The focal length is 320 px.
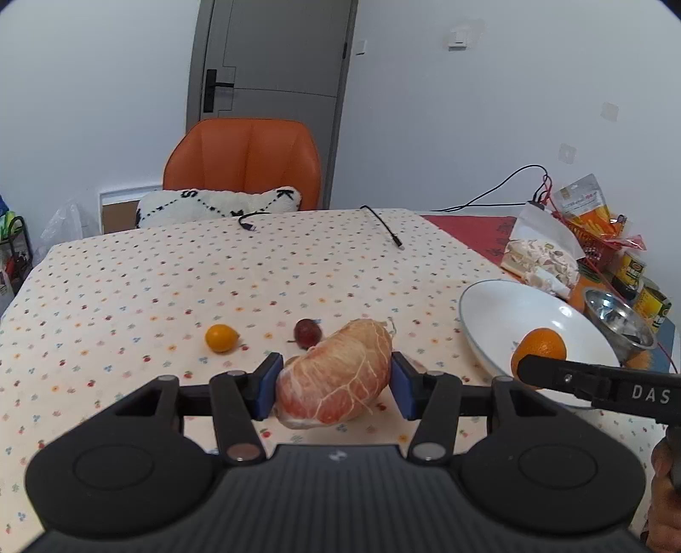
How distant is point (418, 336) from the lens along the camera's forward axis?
30.4 cm

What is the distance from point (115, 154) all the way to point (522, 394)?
69.10 inches

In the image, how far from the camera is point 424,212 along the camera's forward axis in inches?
27.82

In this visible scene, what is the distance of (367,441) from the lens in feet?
0.65

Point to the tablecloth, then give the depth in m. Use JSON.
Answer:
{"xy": [170, 272], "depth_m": 0.344}

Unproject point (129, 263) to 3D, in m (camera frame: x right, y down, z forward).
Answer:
(-0.271, -0.028, 0.348)

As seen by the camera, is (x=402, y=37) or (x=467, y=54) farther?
(x=402, y=37)

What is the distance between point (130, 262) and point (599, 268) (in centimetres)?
93.9

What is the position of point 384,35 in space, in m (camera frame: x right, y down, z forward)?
(0.239, -1.244, 1.212)

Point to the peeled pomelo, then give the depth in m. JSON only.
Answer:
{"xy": [336, 374], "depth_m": 0.123}

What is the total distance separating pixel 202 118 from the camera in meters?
1.34

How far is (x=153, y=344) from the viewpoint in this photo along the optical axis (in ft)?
0.79

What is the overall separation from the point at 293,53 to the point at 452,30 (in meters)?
0.87

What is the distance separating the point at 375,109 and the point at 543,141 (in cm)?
91.3

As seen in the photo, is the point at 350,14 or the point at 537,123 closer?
the point at 537,123

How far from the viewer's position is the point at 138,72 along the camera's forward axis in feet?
3.42

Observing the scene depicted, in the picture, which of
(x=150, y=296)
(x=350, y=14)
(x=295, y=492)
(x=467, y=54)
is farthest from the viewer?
(x=350, y=14)

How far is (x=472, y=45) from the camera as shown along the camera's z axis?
84.1 cm

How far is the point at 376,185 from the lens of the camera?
1517mm
